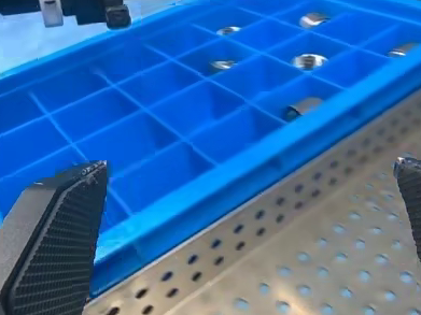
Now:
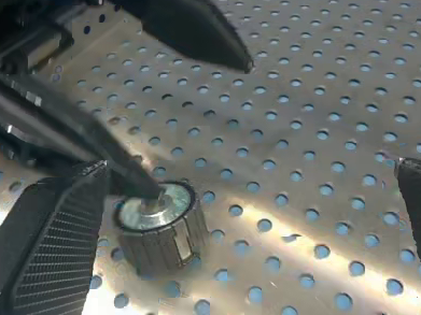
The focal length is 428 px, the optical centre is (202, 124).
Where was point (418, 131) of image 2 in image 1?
out of view
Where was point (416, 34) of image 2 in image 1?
out of view
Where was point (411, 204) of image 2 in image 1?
on the gripper
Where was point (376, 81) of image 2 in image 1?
out of view
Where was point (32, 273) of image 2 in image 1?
on the gripper
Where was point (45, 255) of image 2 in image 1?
on the gripper
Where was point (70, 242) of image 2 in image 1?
on the gripper
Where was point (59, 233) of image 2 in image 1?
on the gripper
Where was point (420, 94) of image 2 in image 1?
out of view
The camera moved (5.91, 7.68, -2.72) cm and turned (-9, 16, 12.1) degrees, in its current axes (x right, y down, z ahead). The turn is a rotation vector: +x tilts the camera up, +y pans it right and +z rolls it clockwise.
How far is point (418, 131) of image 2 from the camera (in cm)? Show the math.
In image 1: out of view, so can't triangulate
Depth ≈ 25.6 cm
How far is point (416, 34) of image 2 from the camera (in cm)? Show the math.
In image 1: out of view, so can't triangulate
Depth ≈ 32.7 cm
